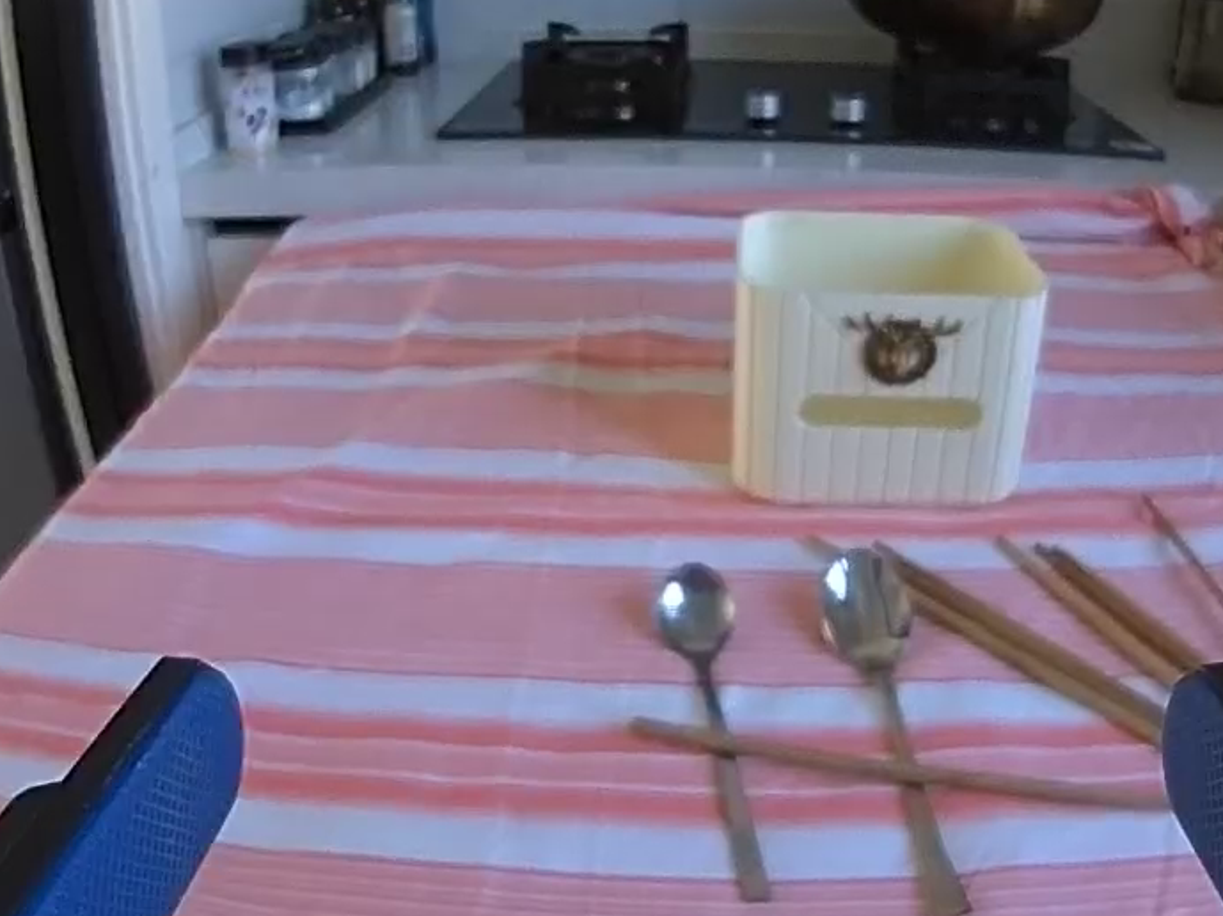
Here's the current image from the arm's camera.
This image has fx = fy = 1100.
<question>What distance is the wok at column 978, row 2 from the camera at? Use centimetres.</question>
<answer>around 107.8 centimetres</answer>
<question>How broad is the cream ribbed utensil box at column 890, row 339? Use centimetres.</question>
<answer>around 15.6 centimetres</answer>
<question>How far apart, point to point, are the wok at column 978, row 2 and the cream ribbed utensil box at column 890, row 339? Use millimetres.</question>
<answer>around 674 millimetres</answer>
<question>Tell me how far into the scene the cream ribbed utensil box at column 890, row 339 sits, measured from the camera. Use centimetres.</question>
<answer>around 54.4 centimetres</answer>
